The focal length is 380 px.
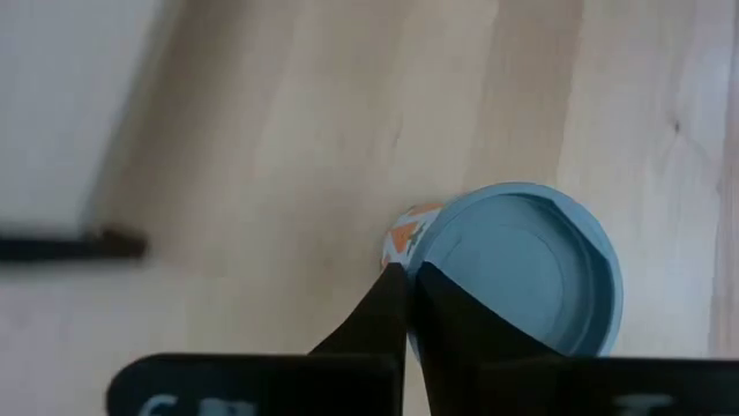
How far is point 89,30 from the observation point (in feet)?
0.494

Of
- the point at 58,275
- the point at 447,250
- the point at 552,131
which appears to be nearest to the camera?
the point at 447,250

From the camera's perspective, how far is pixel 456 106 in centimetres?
18.3

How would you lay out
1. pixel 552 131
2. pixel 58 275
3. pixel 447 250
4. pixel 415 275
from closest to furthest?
pixel 415 275 < pixel 447 250 < pixel 58 275 < pixel 552 131

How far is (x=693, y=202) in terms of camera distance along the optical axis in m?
0.199

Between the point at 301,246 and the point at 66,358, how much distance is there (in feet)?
0.342

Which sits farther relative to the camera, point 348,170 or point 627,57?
point 627,57

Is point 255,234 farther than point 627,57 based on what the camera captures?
No

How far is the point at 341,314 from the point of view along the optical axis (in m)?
0.168

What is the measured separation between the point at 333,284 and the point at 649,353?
0.163 meters

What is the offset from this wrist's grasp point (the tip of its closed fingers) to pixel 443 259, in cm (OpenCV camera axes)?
(1.3, -0.4, 1.1)

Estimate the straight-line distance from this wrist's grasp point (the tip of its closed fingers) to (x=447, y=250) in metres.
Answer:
0.019

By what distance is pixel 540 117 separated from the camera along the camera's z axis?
7.49 inches

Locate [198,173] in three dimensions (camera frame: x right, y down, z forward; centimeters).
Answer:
(-7.7, -1.7, 16.5)

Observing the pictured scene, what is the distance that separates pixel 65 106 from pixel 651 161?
277 millimetres

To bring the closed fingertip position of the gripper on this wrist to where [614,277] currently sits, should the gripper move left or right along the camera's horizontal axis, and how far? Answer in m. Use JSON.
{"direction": "right", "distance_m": 0.071}

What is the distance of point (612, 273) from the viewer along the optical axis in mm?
124

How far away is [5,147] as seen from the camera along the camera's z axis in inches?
5.81

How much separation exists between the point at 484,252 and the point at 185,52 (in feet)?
0.507

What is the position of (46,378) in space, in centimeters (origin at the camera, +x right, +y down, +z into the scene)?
(-13.0, 6.7, 14.8)

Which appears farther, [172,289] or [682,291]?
[682,291]

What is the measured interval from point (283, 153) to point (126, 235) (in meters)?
0.074

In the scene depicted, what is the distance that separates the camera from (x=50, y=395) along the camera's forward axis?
0.147 m

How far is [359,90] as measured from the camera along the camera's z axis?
0.582 ft

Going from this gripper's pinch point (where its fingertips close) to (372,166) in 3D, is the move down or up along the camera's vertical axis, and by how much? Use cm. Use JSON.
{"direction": "up", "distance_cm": 4.0}

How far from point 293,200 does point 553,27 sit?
16.6 centimetres

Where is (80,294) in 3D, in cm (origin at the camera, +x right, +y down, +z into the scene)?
(-12.2, 3.4, 15.4)
